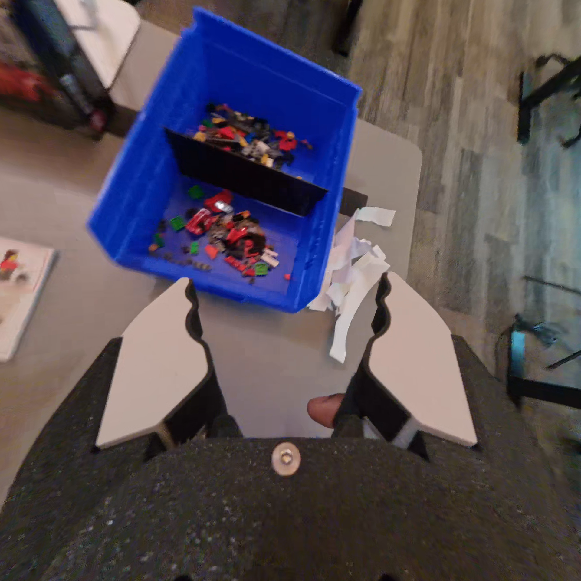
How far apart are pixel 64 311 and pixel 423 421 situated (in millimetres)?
369

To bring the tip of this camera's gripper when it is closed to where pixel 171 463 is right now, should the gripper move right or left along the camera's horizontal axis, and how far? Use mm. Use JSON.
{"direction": "left", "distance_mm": 23}

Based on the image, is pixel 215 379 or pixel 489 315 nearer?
pixel 215 379

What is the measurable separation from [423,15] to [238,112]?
2.104m

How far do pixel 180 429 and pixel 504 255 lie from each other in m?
1.845

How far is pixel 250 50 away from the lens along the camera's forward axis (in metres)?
0.297

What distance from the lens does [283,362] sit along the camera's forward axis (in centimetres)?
33.3

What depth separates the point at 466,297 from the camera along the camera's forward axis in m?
1.290

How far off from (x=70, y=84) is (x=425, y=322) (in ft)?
1.293

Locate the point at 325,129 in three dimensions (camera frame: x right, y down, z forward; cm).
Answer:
(5.3, -24.2, 36.7)

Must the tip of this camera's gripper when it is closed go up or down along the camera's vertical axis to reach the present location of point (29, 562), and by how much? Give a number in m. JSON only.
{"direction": "down", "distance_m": 0.055}

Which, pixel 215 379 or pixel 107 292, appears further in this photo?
pixel 107 292

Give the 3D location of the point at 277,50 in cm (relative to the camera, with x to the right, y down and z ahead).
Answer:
(-1.5, -28.7, 29.2)

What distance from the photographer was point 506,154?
5.015 ft

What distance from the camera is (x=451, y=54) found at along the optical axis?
155.2 cm

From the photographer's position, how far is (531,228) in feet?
4.856

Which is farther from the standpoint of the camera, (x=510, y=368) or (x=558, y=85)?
(x=558, y=85)

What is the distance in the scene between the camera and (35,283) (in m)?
0.277

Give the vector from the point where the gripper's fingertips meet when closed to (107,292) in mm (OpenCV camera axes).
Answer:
(-221, 12, 152)

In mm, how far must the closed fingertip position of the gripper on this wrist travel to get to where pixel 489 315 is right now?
1586

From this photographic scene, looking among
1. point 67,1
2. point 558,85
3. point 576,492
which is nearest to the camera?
point 67,1

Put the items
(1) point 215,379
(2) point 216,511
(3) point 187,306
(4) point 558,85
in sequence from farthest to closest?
1. (4) point 558,85
2. (3) point 187,306
3. (1) point 215,379
4. (2) point 216,511

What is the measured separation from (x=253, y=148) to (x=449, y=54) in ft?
6.718

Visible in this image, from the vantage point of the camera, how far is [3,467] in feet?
0.817

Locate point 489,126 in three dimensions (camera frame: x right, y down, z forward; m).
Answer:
(1.249, -1.027, 1.530)

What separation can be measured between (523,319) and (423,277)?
0.680 m

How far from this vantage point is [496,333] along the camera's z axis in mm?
1300
